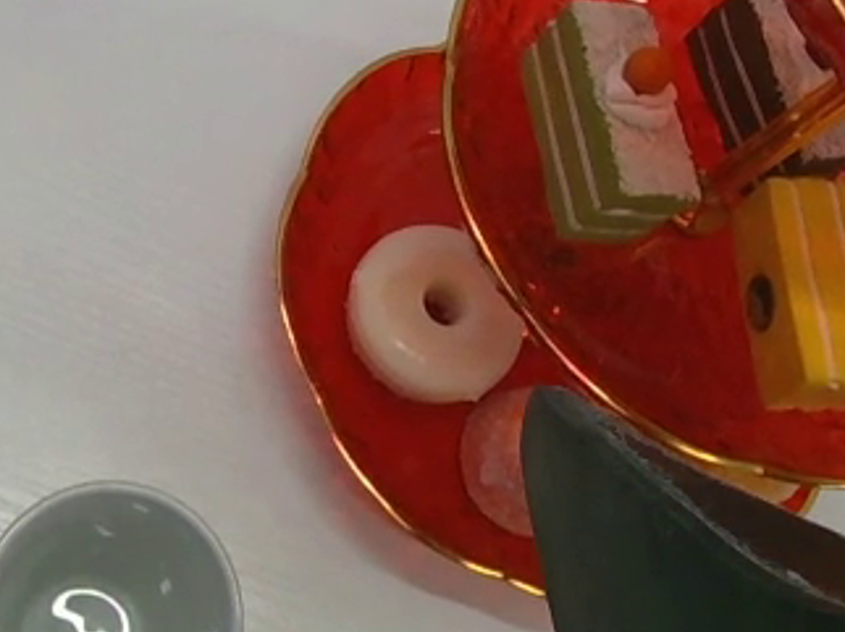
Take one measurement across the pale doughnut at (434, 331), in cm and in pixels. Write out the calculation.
Physical size ≈ 6.7 cm
Edges: (380, 242), (476, 396)
Size in the image = √((476 − 380)² + (396 − 242)²) = 181 px
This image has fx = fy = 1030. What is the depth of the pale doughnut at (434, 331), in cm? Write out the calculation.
Distance from the camera = focal length × physical size ÷ size in the image = 1030 × 6.7 ÷ 181 = 38.1 cm
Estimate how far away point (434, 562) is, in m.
0.380
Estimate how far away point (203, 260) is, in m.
0.399
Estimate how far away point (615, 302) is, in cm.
30.2
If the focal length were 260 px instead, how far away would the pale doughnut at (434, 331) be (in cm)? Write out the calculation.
Distance from the camera = focal length × physical size ÷ size in the image = 260 × 6.7 ÷ 181 = 9.6 cm
